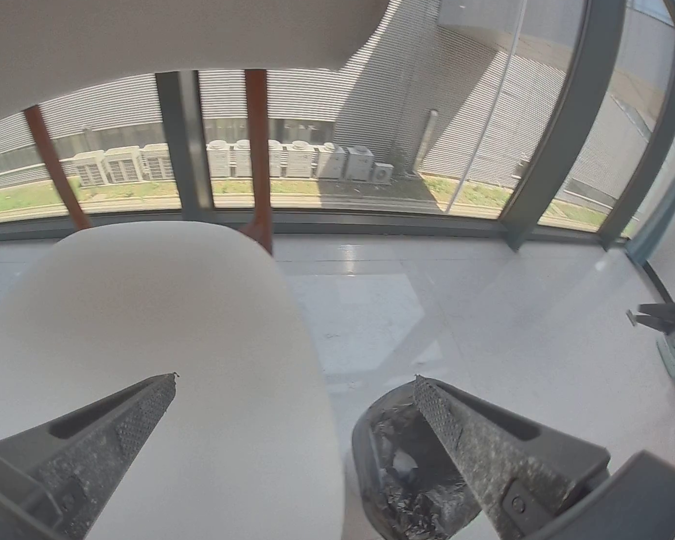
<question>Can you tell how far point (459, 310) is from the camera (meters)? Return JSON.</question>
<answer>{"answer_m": 0.875}</answer>
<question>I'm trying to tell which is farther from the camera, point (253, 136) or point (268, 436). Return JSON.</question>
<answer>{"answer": "point (253, 136)"}</answer>
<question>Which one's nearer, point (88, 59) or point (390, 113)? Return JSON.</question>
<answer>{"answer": "point (88, 59)"}</answer>
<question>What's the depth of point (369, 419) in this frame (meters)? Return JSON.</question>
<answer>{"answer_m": 0.353}</answer>
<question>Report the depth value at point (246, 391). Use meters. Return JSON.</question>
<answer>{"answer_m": 0.167}</answer>
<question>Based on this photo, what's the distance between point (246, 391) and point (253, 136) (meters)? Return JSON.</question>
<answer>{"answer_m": 0.282}</answer>
